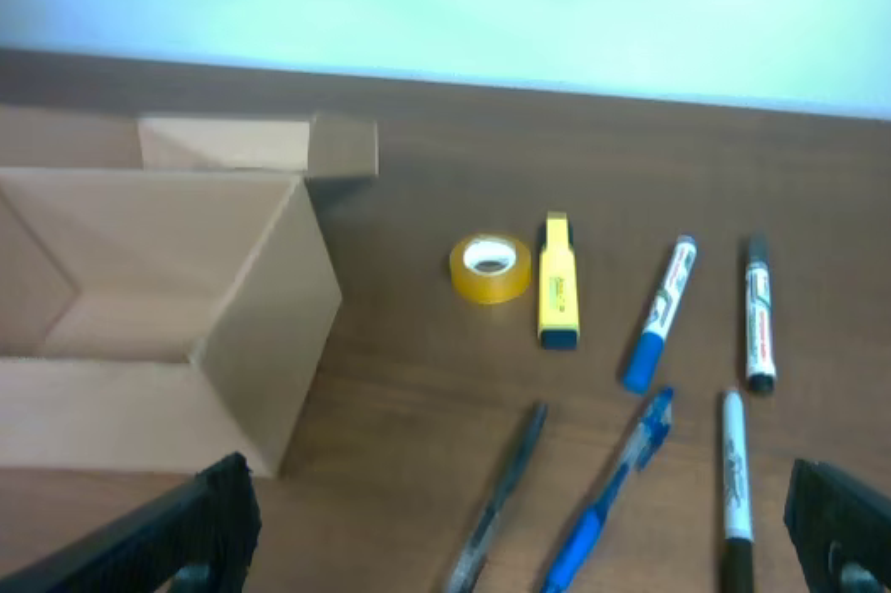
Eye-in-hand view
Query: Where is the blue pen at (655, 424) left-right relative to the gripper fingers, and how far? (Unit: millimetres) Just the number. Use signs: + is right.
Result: 69
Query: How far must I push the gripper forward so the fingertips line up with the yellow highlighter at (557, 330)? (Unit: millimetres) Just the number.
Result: 230
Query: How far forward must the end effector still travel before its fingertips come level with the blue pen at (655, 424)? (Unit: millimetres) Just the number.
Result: 173
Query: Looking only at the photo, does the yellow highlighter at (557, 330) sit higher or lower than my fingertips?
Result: higher
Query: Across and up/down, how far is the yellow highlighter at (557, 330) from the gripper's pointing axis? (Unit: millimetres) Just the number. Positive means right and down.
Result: (17, 97)
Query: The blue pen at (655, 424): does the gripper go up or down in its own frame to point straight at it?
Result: down
